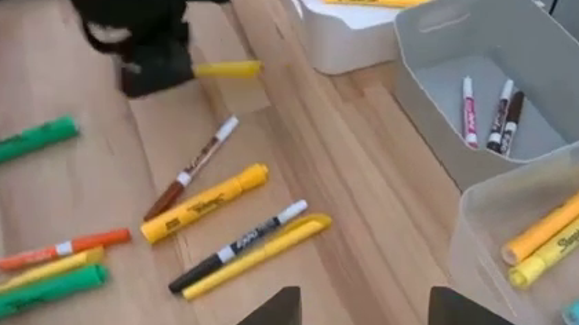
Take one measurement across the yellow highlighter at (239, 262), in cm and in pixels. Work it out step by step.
Physical size ≈ 13.5 cm
Edges: (182, 293), (325, 216)
Size in pixels = √((325 - 182)² + (293 - 216)²) = 162 px
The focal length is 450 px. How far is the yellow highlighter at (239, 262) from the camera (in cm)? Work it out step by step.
Distance from the camera = focal length · physical size / size in pixels = 450 · 13.5 / 162 = 37.5 cm
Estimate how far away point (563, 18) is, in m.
1.803
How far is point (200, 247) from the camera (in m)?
0.387
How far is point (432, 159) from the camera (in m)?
0.432
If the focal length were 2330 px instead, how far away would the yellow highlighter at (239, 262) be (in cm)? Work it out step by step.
Distance from the camera = focal length · physical size / size in pixels = 2330 · 13.5 / 162 = 194.2 cm
